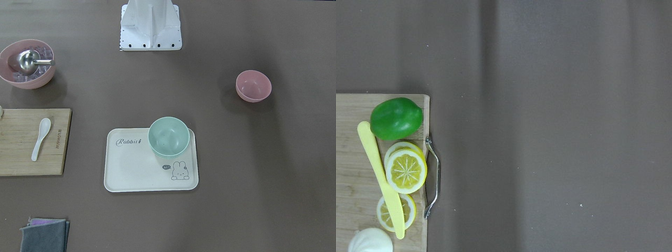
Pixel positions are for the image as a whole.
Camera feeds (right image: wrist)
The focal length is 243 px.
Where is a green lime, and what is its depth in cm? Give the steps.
Pixel: (396, 118)
Opposite edges: (392, 98), (400, 139)
Apparent size = √((400 − 392)² + (139 − 98)²) = 42 px
Actual size ≈ 5.3 cm
Distance = focal length × actual size / apparent size = 243 × 5.3 / 42 = 30.7 cm
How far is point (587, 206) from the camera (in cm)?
32.7
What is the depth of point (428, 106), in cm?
35.2
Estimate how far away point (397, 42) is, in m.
0.36
